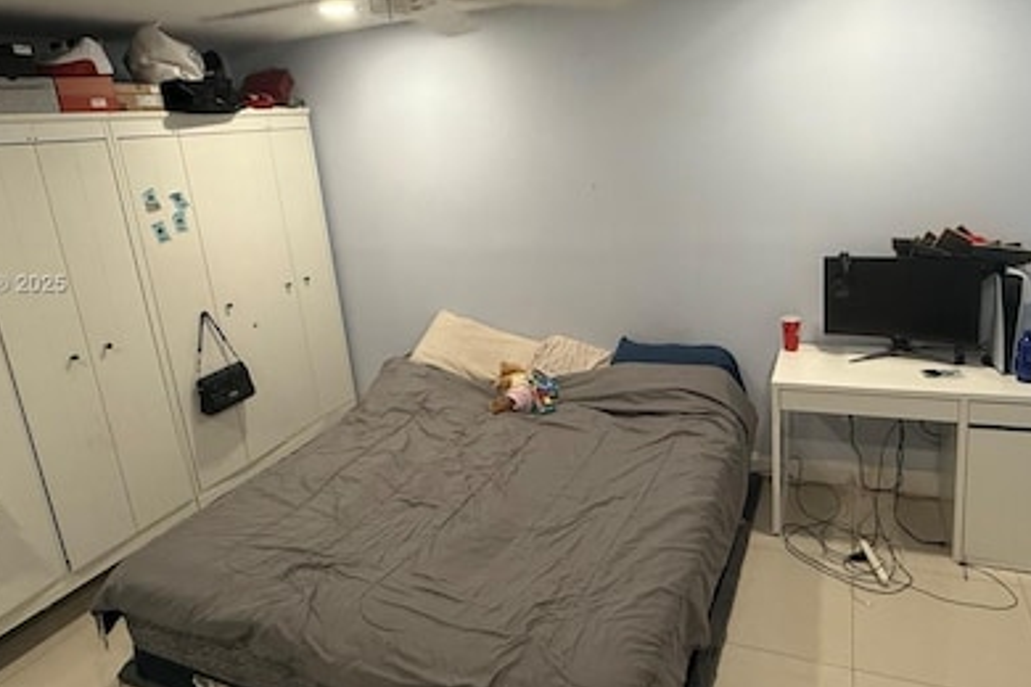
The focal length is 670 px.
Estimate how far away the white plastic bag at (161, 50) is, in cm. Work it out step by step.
Edges: (127, 55), (201, 55)
True size ≈ 33.8 cm
Apparent size = 201 - 127 = 74 px
Distance from the camera = focal length × true size / apparent size = 670 × 33.8 / 74 = 306.0 cm
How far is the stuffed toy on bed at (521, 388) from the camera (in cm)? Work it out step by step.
Edges: (495, 389), (559, 389)
True size ≈ 29.9 cm
Apparent size = 559 - 495 = 64 px
Distance from the camera = focal length × true size / apparent size = 670 × 29.9 / 64 = 313.0 cm
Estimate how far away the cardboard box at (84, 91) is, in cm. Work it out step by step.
Edges: (56, 95), (118, 94)
True size ≈ 25.4 cm
Apparent size = √((118 - 56)² + (95 - 94)²) = 62 px
Distance from the camera = focal length × true size / apparent size = 670 × 25.4 / 62 = 274.5 cm
